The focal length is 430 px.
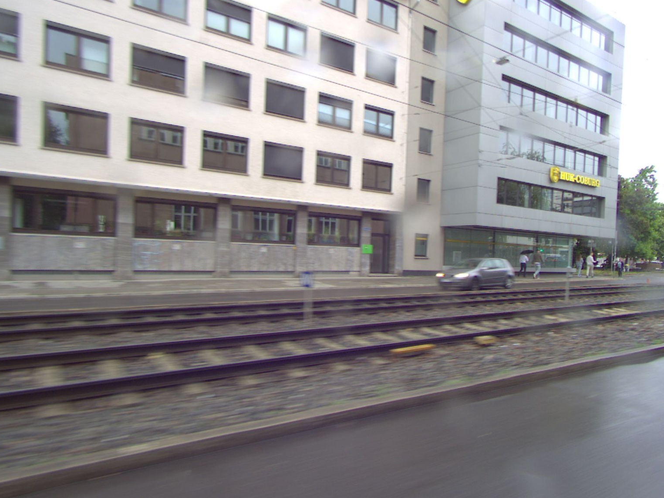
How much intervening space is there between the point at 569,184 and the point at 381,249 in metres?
15.3

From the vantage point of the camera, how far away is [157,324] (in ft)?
25.6

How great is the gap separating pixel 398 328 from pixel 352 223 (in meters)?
16.9

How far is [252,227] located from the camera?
25.0 metres

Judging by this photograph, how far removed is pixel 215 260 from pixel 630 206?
160 feet

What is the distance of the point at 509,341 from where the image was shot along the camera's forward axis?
7.46m

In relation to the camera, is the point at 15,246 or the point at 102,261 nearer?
the point at 15,246

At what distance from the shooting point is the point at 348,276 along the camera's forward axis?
71.5 ft

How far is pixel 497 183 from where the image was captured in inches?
1194

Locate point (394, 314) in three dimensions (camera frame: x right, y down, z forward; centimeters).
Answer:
(144, 146, 987)

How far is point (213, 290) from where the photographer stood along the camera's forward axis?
16.0 metres

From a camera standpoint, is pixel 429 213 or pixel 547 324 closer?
pixel 547 324

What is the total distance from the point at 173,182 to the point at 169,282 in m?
4.84

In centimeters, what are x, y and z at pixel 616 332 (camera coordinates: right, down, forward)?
(547, 154, 817)

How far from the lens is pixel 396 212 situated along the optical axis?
84.3 feet

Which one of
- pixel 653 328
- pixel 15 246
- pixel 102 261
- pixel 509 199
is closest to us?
pixel 653 328

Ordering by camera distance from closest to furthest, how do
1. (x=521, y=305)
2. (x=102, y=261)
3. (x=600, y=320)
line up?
(x=600, y=320)
(x=521, y=305)
(x=102, y=261)

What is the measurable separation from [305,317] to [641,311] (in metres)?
9.54

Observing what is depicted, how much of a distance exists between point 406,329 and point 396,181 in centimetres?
1844

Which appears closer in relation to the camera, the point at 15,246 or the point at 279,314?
the point at 279,314

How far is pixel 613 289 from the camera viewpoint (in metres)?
18.6

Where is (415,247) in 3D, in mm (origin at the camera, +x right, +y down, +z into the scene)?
(5285, -58, 27210)

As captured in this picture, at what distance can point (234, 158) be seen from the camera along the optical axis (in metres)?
25.2
